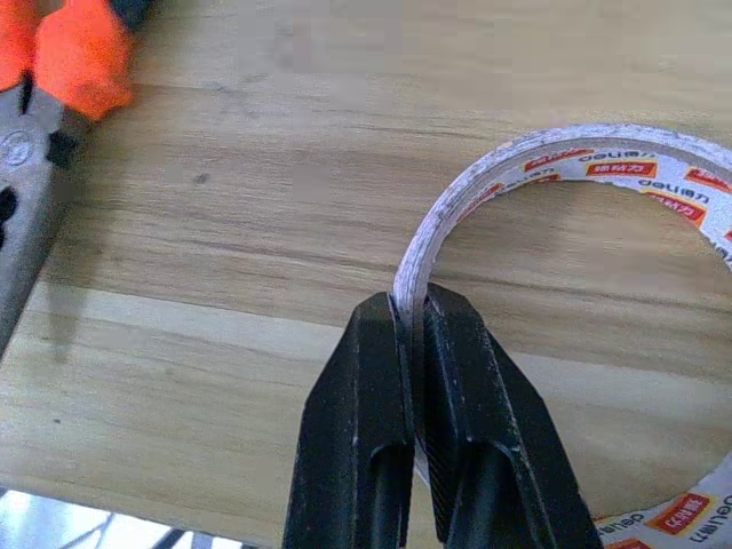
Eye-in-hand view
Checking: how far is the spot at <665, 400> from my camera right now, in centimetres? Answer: 10.2
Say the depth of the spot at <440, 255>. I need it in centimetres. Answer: 11.1
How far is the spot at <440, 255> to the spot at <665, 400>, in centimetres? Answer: 6.2
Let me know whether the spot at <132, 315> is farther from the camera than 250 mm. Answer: Nope
